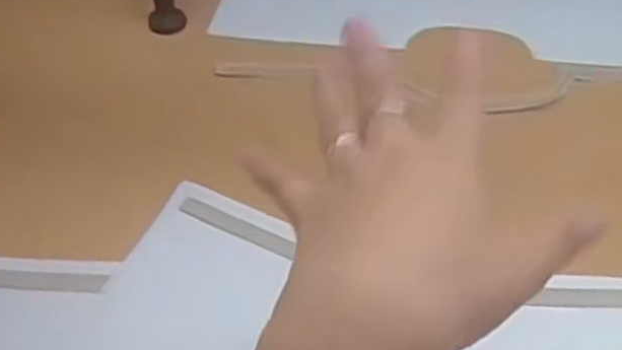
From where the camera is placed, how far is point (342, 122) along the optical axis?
0.321 metres

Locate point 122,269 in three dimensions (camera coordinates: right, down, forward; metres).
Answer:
(-0.121, 0.061, 0.498)

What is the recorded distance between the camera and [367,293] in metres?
0.229

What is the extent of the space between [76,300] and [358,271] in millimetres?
288

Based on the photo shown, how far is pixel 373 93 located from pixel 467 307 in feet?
0.362

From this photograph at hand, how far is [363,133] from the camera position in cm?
31.0

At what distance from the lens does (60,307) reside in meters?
0.462

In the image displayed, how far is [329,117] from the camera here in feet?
1.073

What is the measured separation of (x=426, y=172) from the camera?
0.266m

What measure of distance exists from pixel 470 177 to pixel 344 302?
0.067 m

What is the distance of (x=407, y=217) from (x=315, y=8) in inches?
20.48

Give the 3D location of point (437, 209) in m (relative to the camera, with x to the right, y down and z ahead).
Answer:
(0.040, 0.011, 0.247)

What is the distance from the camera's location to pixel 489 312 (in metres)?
0.244

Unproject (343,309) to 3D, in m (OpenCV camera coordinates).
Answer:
(0.010, 0.040, 0.228)

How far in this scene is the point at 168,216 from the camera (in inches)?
20.86

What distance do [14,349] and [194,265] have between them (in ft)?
0.402

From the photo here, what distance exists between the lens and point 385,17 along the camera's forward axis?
75.8cm
